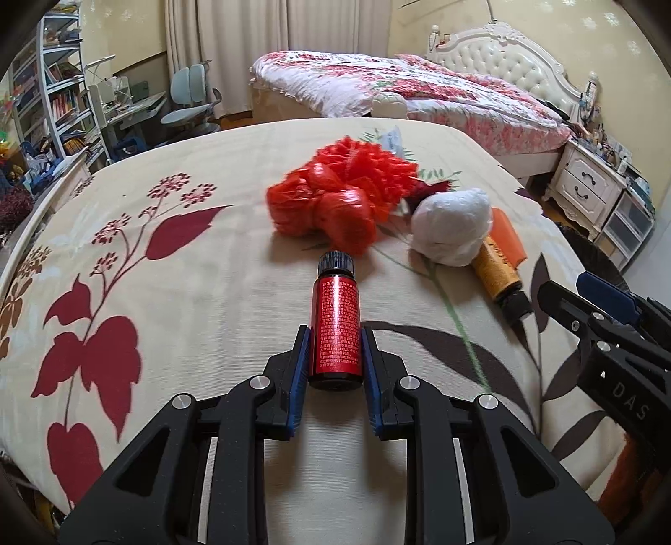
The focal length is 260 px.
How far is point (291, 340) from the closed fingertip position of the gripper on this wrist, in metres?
0.024

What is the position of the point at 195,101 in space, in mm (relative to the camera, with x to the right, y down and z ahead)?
(-1280, -1538, 1722)

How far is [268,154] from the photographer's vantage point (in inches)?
10.88

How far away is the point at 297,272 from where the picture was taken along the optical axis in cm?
16.1

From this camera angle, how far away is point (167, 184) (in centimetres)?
24.5

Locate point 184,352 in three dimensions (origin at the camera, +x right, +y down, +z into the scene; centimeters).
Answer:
(-8.5, 4.6, 12.3)

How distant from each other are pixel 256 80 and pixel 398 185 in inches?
77.42

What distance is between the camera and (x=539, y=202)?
4.552ft

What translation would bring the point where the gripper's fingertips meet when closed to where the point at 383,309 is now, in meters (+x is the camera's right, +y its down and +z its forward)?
(0.027, -0.013, 0.014)

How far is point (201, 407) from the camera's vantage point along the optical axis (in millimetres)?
67

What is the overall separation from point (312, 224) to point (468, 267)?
112mm

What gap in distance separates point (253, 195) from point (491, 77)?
215.5 centimetres

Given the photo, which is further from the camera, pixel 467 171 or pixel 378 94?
pixel 378 94

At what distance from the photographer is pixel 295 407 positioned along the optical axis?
2.79 inches

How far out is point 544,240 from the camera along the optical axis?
0.643 ft

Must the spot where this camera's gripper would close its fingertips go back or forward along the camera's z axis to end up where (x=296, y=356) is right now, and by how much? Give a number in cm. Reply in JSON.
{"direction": "back", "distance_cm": 3.8}

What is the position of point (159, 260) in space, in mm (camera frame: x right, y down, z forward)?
(-138, -8, 168)

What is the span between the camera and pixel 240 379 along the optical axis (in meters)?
0.116

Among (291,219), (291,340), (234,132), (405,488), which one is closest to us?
(405,488)

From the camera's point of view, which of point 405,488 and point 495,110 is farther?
point 495,110

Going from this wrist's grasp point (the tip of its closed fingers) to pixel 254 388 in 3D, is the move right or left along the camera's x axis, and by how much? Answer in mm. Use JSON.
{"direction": "left", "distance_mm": 25}

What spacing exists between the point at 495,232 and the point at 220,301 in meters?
0.198

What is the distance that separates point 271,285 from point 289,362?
0.073 m

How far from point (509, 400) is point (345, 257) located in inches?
4.88

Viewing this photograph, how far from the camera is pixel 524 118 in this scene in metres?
0.809

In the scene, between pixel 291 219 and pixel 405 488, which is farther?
pixel 291 219

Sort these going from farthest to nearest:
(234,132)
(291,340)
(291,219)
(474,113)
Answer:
(474,113), (234,132), (291,219), (291,340)
